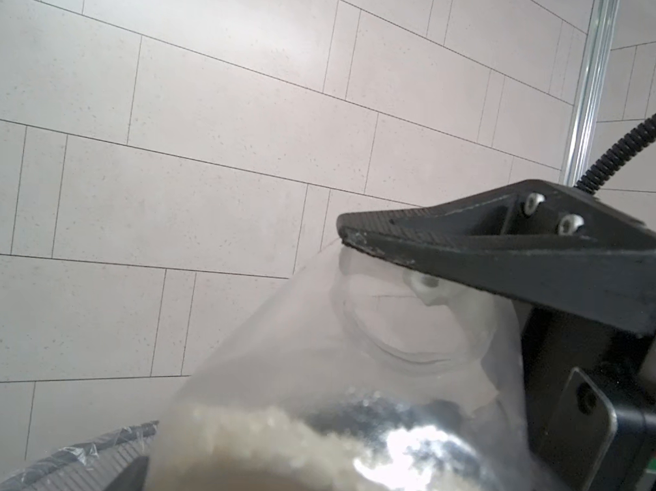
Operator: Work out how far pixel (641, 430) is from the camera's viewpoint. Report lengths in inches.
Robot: 4.2
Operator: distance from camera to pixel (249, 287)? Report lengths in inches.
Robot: 23.7
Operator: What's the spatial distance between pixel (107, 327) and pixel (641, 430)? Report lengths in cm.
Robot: 54.5
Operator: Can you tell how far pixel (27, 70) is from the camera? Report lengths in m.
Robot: 0.461
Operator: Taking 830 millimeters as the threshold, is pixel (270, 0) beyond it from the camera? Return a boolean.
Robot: False
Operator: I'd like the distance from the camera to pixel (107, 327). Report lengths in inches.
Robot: 20.9
